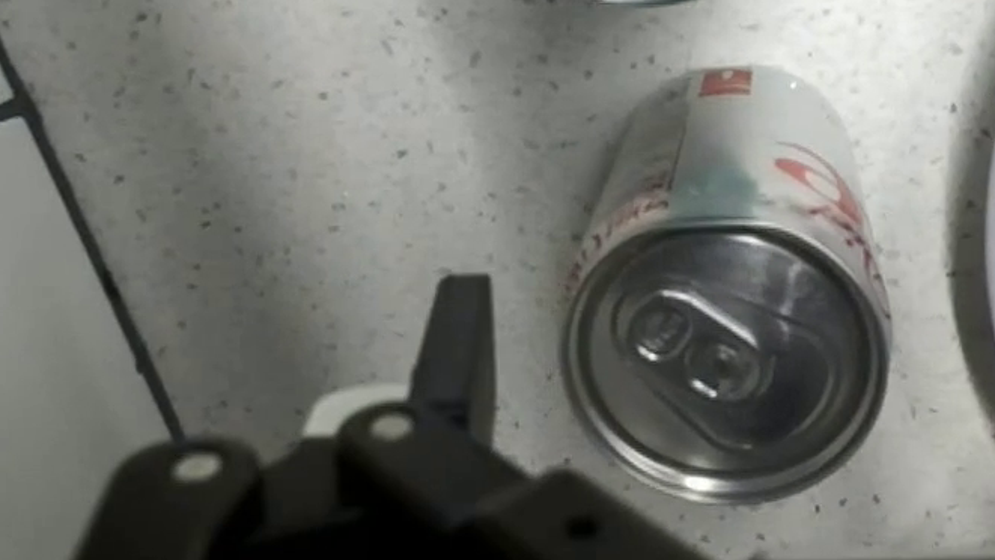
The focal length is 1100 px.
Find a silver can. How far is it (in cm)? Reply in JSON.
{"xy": [729, 324], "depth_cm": 17.9}
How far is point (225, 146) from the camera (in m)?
0.300
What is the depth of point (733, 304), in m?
0.179
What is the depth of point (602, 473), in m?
0.314
